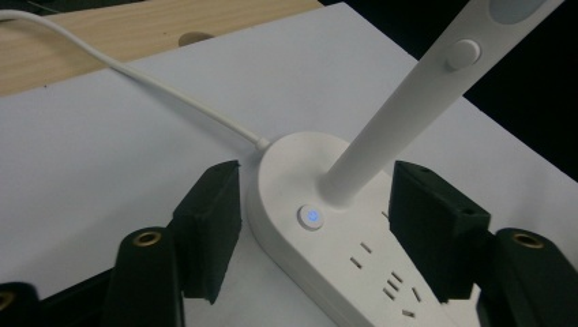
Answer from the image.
the button seen at (310, 218) camera depth (m) = 0.171
depth at the stem seen at (409, 102) (m) = 0.124
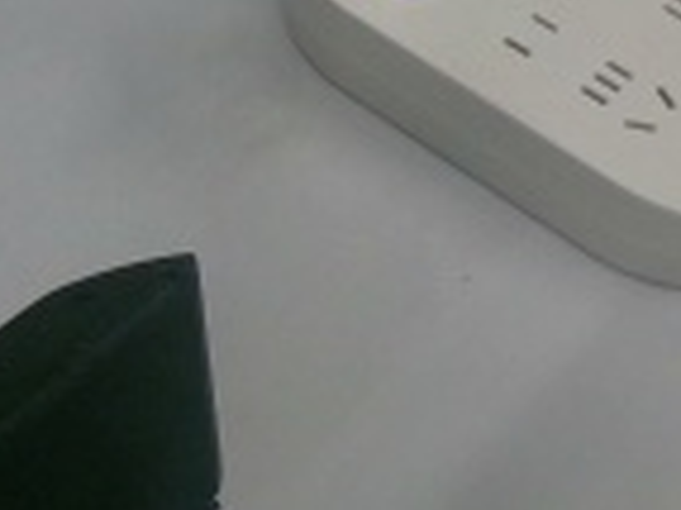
the spot at pixel (2, 140) camera depth (m) = 0.281
depth at the spot at pixel (526, 64) (m) = 0.262
